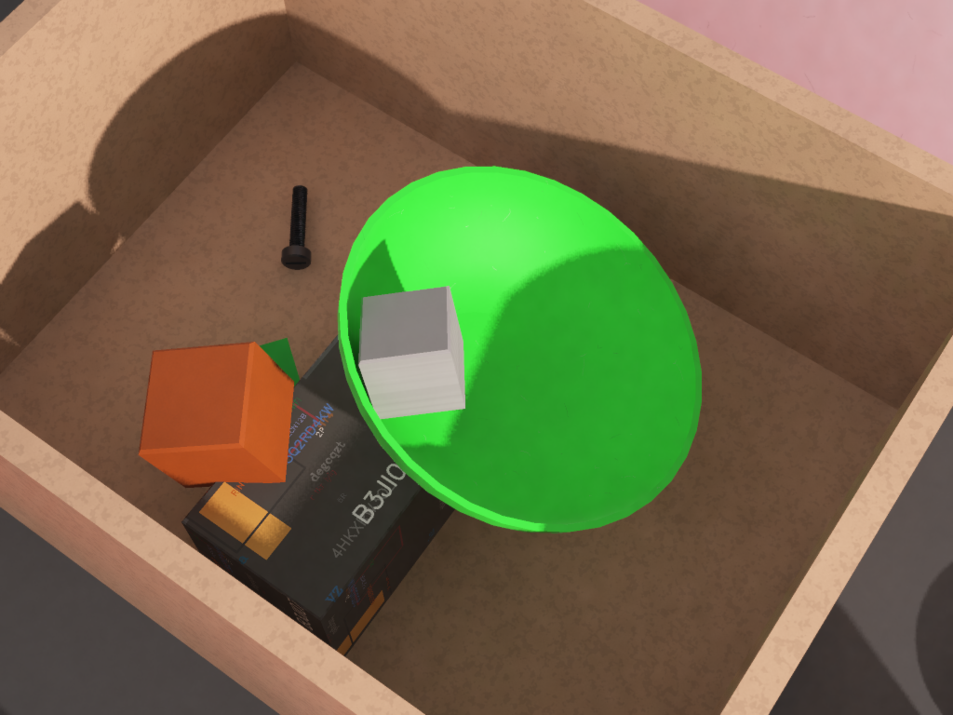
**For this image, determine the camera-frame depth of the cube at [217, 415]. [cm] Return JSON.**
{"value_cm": 53.6}

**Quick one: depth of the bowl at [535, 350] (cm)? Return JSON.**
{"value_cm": 59.1}

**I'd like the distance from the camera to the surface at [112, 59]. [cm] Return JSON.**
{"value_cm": 61.7}

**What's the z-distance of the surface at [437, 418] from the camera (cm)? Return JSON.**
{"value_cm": 55.7}

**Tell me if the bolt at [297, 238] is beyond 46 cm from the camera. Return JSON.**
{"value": true}

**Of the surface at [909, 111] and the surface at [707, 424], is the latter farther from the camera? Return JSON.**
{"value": false}

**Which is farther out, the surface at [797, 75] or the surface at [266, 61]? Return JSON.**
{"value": "surface at [797, 75]"}

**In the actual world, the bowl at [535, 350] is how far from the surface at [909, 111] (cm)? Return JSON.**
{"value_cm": 68.1}

